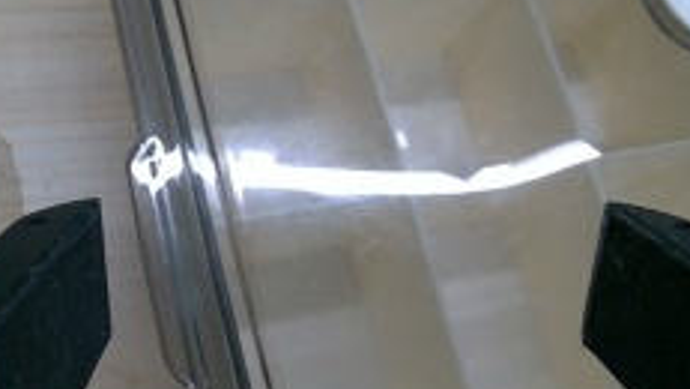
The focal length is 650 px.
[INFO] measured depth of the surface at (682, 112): 219mm
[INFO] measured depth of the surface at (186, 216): 110mm
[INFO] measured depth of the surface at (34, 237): 87mm
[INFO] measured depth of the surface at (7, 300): 72mm
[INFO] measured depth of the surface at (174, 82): 117mm
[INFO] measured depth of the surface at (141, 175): 111mm
